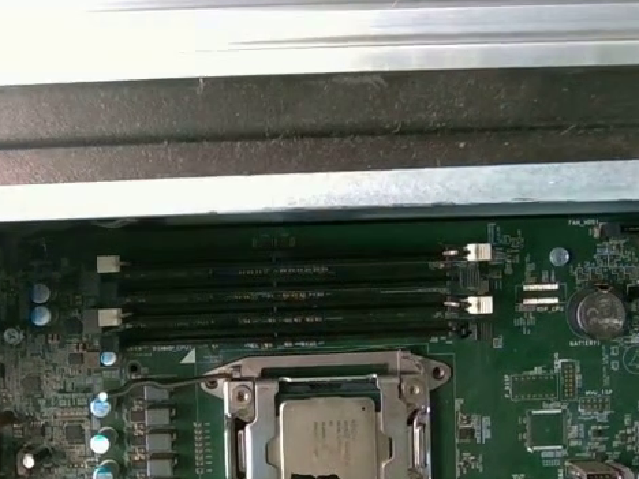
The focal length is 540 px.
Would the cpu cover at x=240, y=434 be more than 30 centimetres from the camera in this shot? no
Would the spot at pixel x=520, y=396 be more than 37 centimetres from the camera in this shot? no
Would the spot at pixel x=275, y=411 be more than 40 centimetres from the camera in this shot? no
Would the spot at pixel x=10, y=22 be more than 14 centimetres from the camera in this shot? yes
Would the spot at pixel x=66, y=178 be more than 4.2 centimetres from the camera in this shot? yes
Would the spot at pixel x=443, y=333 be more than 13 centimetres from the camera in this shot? yes
